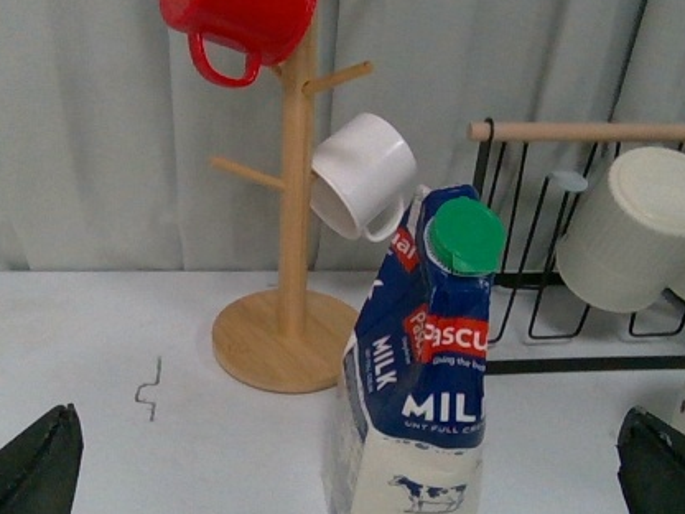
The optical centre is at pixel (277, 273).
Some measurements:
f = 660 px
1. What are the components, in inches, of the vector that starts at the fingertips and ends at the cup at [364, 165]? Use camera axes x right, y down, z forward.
[2.0, -3.8, 14.2]
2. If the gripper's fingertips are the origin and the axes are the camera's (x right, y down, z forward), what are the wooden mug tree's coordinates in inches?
[-0.3, 1.2, 16.7]
